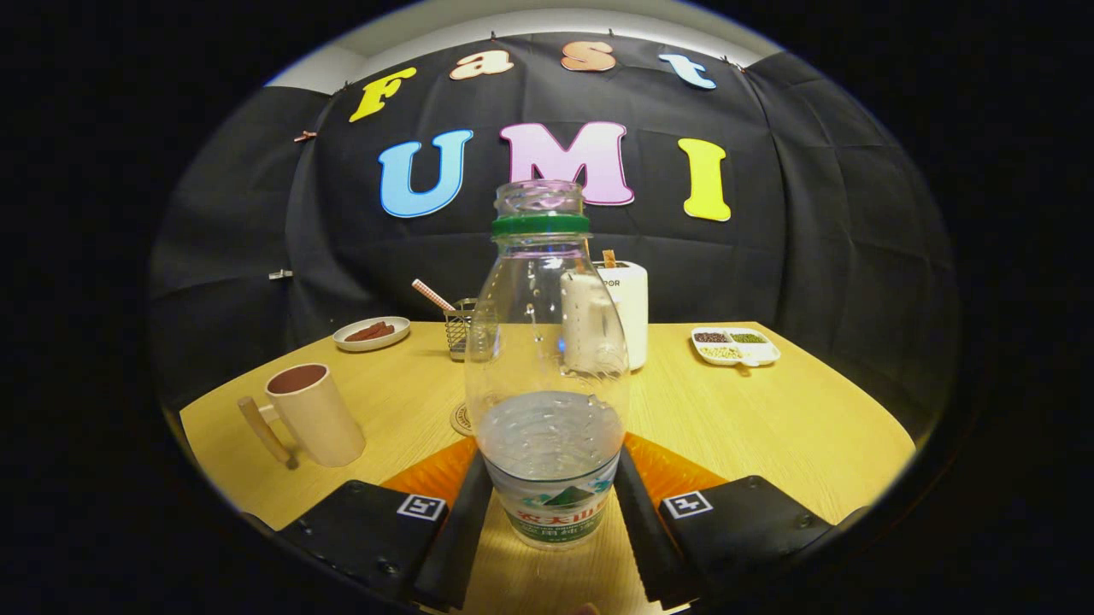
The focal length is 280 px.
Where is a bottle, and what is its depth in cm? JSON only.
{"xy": [544, 364], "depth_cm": 8.5}
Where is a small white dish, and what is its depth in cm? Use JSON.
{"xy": [397, 321], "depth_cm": 67.8}
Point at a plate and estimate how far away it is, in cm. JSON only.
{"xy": [757, 353], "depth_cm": 36.2}
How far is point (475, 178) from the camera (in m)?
0.647
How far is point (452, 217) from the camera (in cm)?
68.6
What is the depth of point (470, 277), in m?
0.730
